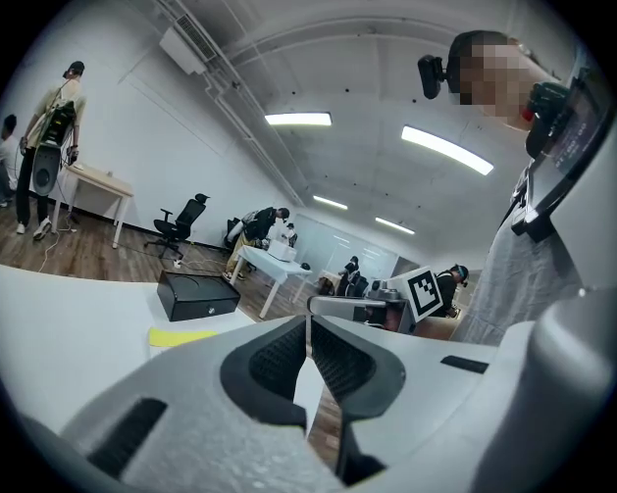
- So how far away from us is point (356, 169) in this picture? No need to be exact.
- 3.7 m
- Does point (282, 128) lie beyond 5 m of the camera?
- Nope
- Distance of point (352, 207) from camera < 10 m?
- Yep
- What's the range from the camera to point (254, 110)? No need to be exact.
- 2.3 m
